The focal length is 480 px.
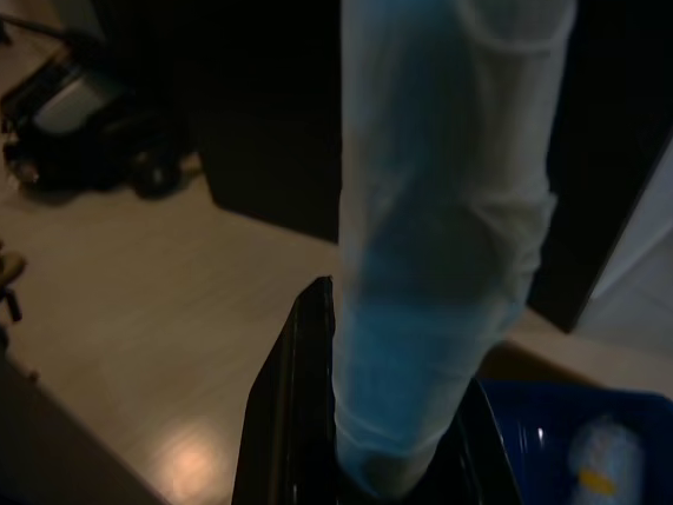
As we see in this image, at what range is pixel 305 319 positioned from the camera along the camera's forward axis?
0.082 metres

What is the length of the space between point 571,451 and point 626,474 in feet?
0.215

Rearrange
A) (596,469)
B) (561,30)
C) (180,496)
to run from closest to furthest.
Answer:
1. (561,30)
2. (596,469)
3. (180,496)

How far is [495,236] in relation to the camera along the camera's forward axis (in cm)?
5.3

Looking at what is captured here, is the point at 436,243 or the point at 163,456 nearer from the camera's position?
the point at 436,243

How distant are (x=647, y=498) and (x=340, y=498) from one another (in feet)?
2.113

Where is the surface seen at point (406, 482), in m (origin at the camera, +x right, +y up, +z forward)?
(0.009, -0.031, 0.065)

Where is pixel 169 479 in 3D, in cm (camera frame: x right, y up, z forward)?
(-29.8, -40.5, 84.7)

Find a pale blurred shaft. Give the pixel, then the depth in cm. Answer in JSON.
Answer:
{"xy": [449, 233], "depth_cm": 5.2}

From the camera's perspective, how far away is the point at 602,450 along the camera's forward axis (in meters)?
0.567

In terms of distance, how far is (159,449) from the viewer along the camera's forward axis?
2.896 ft

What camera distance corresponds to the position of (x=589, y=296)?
888mm

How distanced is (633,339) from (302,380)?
3.513 ft

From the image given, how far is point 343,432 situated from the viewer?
63mm

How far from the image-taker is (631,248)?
88.8cm

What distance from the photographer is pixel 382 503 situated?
67 millimetres

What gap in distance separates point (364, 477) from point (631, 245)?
0.972m

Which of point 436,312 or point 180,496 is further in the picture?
point 180,496
